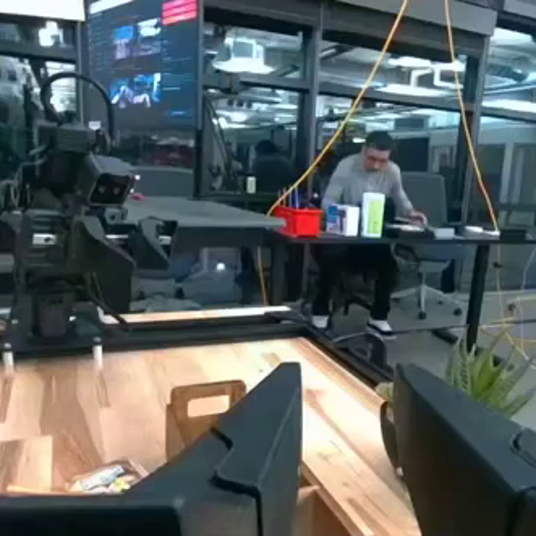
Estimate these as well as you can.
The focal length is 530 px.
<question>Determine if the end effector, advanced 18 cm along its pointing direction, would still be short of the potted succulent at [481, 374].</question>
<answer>Yep.</answer>
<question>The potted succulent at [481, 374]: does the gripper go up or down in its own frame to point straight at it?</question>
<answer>down</answer>
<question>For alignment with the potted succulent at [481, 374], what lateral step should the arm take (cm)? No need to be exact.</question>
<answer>right 13</answer>
